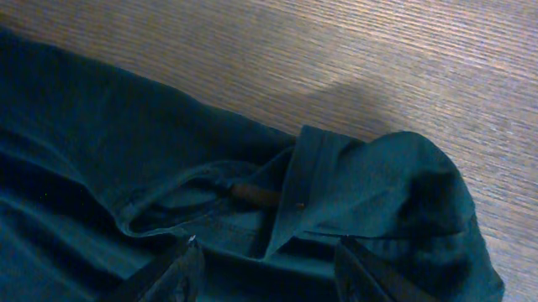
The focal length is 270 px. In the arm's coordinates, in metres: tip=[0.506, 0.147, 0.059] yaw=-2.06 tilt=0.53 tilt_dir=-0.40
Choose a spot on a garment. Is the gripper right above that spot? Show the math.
Garment: at (128, 158)
Going straight down, the gripper lands at: (272, 223)
Error right in the picture ≈ -0.082 m
Error up in the picture ≈ 0.035 m
Picture right, in the arm's axes = (cos(yaw), sin(yaw)) = (cos(-2.06), sin(-2.06)) = (-0.470, -0.883)
Picture up, in the arm's axes = (-sin(yaw), cos(yaw)) = (0.883, -0.470)
Move = error right · picture right + error up · picture up = -0.082 · (-0.470, -0.883) + 0.035 · (0.883, -0.470) = (0.069, 0.056) m
Goal = tip + move = (0.506, 0.147) + (0.069, 0.056) = (0.575, 0.203) m
Distance to move = √(0.069² + 0.056²) = 0.089 m
Lined up (within 0.02 m)? 0.089 ≥ 0.02, so no
